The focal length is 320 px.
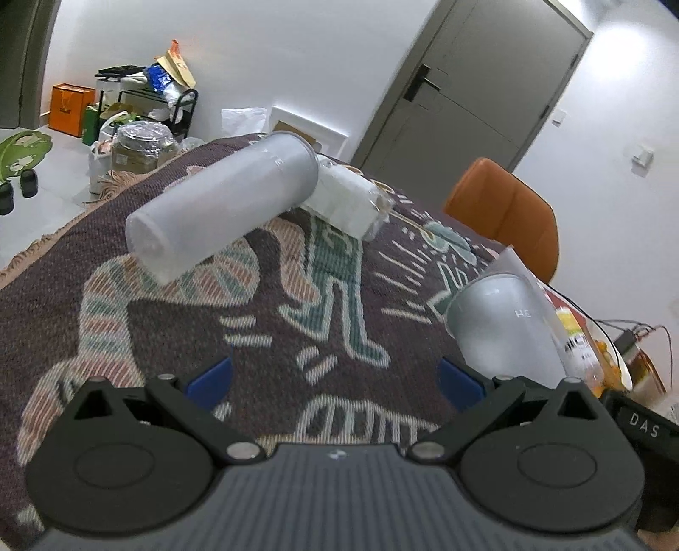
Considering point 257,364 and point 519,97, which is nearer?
point 257,364

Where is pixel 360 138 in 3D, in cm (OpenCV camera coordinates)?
(12.8, -78.3, 157.5)

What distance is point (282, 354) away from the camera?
0.664 ft

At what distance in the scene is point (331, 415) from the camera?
184mm

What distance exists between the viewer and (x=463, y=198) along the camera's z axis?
2.486 ft

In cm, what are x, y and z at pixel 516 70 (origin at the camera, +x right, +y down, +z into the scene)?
(98.1, -116.7, 121.3)

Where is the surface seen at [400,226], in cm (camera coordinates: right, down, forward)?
(9.1, -8.1, 43.7)

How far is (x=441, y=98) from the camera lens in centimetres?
139.0

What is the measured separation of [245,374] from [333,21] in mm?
1703

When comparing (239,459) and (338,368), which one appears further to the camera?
(338,368)

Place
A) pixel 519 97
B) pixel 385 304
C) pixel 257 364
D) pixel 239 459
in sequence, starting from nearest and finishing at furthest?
1. pixel 239 459
2. pixel 257 364
3. pixel 385 304
4. pixel 519 97

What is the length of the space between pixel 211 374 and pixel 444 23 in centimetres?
180.3

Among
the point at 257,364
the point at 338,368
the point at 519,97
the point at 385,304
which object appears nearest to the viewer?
the point at 257,364

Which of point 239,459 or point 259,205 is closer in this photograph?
point 239,459

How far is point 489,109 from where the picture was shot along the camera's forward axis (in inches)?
54.53

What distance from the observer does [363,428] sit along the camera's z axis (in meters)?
0.186

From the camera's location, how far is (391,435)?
0.624ft

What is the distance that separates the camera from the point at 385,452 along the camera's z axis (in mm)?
59

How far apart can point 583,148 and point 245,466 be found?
1.668 meters

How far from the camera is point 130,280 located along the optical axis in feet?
0.608

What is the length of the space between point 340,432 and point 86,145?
2.212m

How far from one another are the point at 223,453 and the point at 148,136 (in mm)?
1301

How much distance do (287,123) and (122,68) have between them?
1.095 metres
